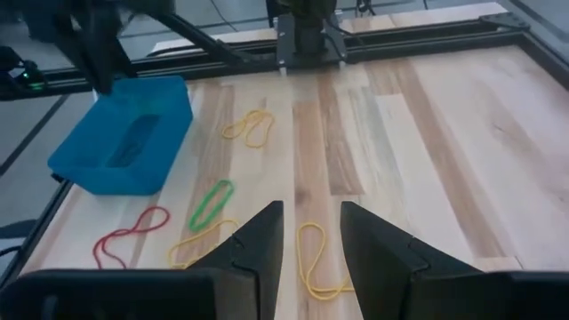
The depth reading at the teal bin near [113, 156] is 43.4 centimetres.
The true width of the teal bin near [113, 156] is 20.2 centimetres.
